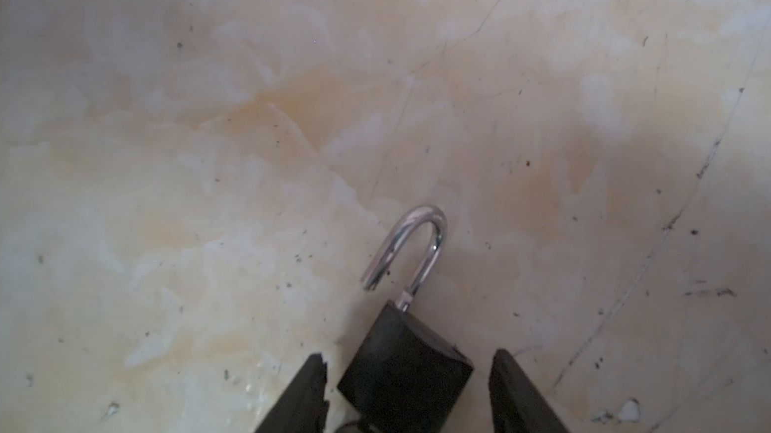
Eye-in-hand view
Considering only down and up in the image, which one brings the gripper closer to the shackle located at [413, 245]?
up
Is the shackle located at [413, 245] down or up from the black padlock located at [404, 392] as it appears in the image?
up
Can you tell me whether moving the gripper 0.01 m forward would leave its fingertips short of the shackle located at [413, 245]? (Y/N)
Y
